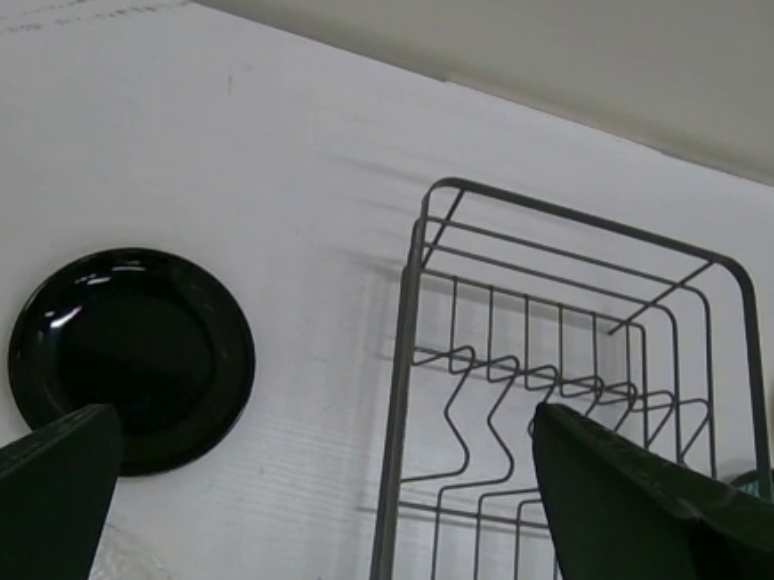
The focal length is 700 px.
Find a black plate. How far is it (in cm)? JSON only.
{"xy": [132, 360], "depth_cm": 44.7}
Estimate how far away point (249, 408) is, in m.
0.468
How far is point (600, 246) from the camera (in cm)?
59.9
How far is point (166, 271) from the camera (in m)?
0.464
